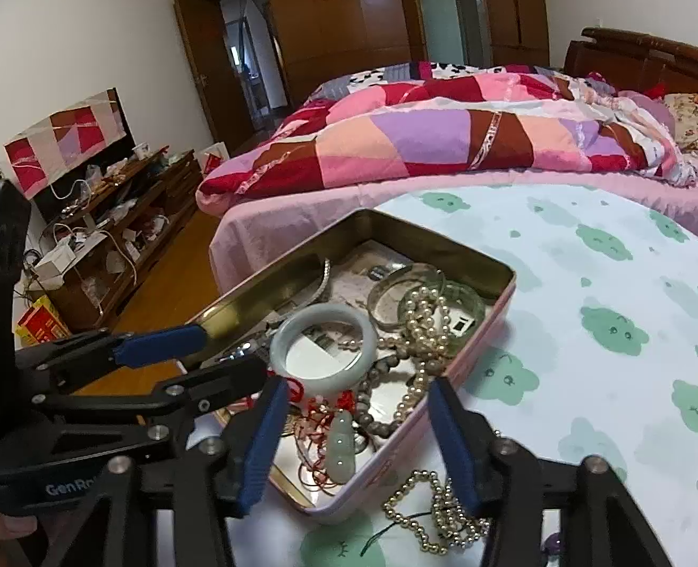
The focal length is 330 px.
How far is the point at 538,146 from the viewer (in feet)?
2.294

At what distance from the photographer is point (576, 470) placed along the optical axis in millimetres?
60

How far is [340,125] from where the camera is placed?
82.1cm

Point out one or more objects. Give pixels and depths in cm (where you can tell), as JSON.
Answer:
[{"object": "open rectangular tin", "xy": [475, 263], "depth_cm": 22.5}, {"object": "gold bead chain", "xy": [435, 510]}, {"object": "table", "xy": [629, 268], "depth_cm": 22.8}, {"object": "bed", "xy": [470, 146], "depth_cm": 71.6}]

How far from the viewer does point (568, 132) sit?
713 mm

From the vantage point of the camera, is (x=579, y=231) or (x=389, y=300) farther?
(x=579, y=231)

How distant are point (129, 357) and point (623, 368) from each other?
320mm

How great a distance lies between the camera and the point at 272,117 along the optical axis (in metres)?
3.892

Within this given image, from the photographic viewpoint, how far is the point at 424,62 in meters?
1.674

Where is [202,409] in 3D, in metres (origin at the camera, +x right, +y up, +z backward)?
(-0.056, -0.047, -0.108)

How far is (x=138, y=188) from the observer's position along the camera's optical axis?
1643 mm

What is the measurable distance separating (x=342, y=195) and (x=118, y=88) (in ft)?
7.148

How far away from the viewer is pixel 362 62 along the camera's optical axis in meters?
2.559

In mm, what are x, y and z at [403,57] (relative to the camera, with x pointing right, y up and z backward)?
(502, 2133, -2483)

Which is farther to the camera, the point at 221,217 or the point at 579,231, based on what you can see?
the point at 221,217

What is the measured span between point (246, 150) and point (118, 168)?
6.466 ft

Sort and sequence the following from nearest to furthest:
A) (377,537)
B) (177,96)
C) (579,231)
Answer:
(377,537)
(579,231)
(177,96)

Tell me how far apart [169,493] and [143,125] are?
2716 millimetres
